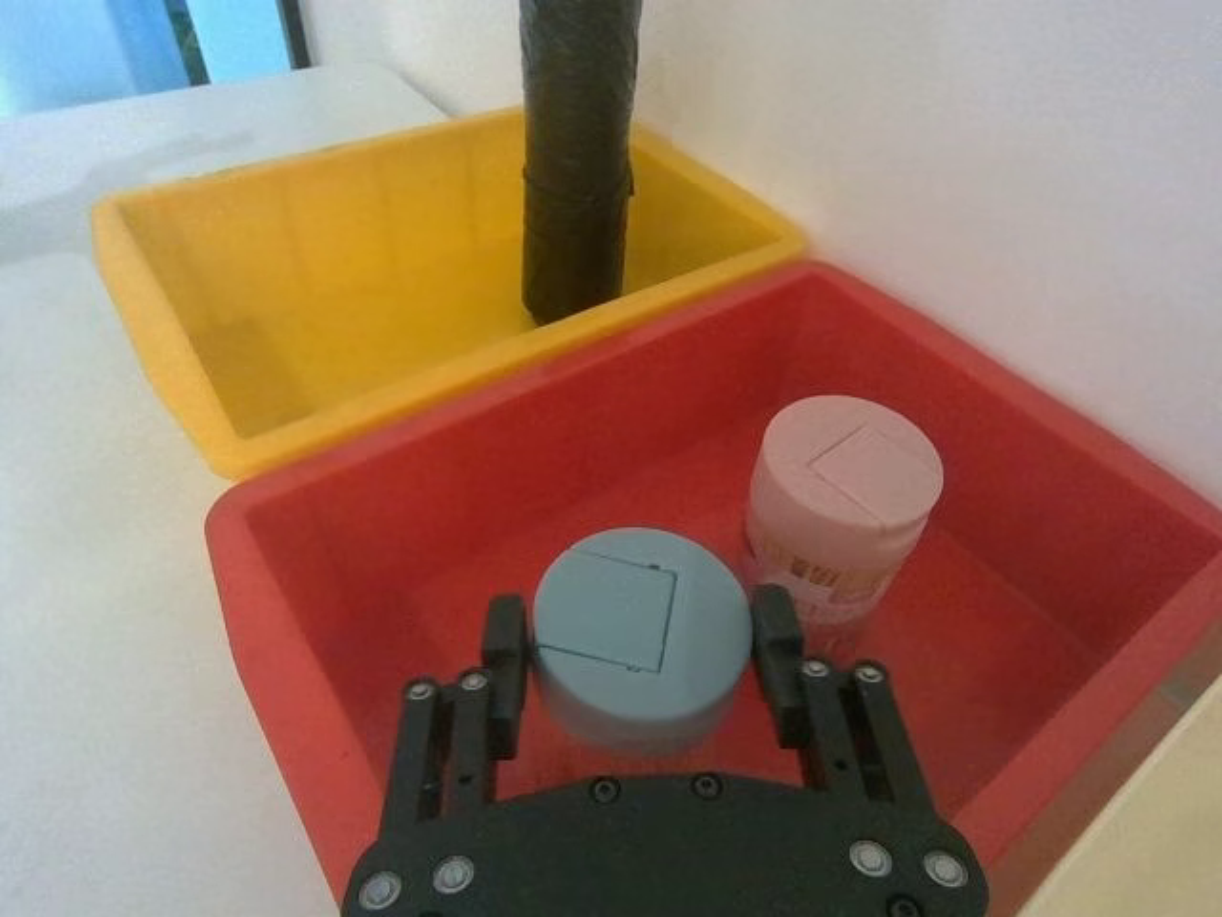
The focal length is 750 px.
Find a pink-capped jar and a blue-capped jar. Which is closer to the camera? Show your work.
Pink-capped jar: pixel (842, 497), depth: about 19.3 cm
Blue-capped jar: pixel (642, 637), depth: about 16.6 cm
Depths: 16.6 < 19.3
Closer to the camera: blue-capped jar
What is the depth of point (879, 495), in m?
0.194
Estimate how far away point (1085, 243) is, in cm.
22.4
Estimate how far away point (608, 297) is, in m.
0.342
